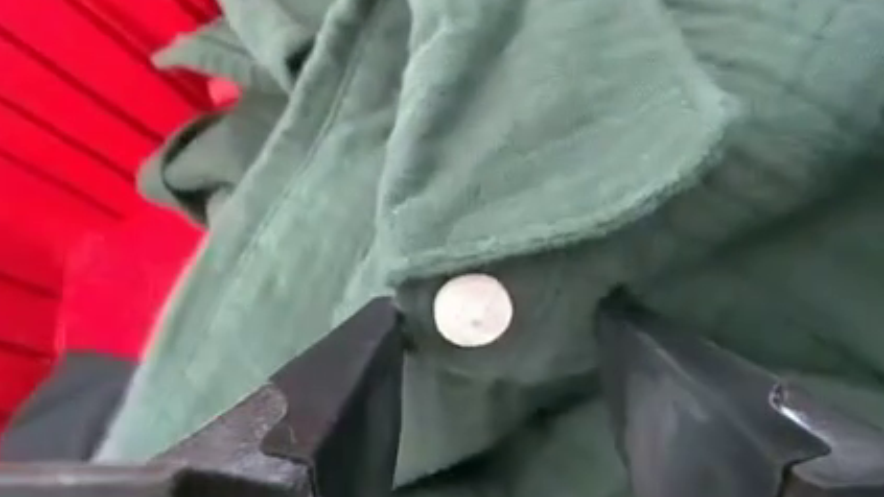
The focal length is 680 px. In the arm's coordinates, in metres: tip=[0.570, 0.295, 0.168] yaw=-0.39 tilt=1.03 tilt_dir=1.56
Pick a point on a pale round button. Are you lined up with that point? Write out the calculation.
Pale round button: at (475, 308)
Spot straight below the gripper: (499, 331)
Gap right in the picture ≈ 0.005 m (measured in the arm's xy plane; from this camera angle, the point appears left of the landing spot)
Gap up in the picture ≈ -0.003 m
Picture right, in the arm's axes = (cos(yaw), sin(yaw)) = (cos(-0.39), sin(-0.39)) = (0.925, -0.380)
Picture up, in the arm's axes = (-sin(yaw), cos(yaw)) = (0.380, 0.925)
Move = gap right × picture right + gap up × picture up = 0.005 × (0.925, -0.380) + (-0.003) × (0.380, 0.925) = (0.003, -0.005) m
Target = tip + move = (0.570, 0.295) + (0.003, -0.005) = (0.573, 0.290) m
Distance to move = √(0.003² + (-0.005)²) = 0.006 m
Lined up (within 0.02 m)? 0.006 < 0.02, so yes
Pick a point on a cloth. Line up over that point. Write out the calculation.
Cloth: at (757, 130)
Spot straight below the gripper: (499, 331)
Gap right in the picture ≈ 0.046 m
Gap up in the picture ≈ 0.010 m
Picture right, in the arm's axes = (cos(yaw), sin(yaw)) = (cos(-0.39), sin(-0.39)) = (0.925, -0.380)
Picture up, in the arm's axes = (-sin(yaw), cos(yaw)) = (0.380, 0.925)
Move = gap right × picture right + gap up × picture up = 0.046 × (0.925, -0.380) + 0.010 × (0.380, 0.925) = (0.046, -0.008) m
Target = tip + move = (0.570, 0.295) + (0.046, -0.008) = (0.616, 0.287) m
Distance to move = √(0.046² + (-0.008)²) = 0.047 m
Lined up before the move (within 0.02 m)? 0.047 ≥ 0.02, so no
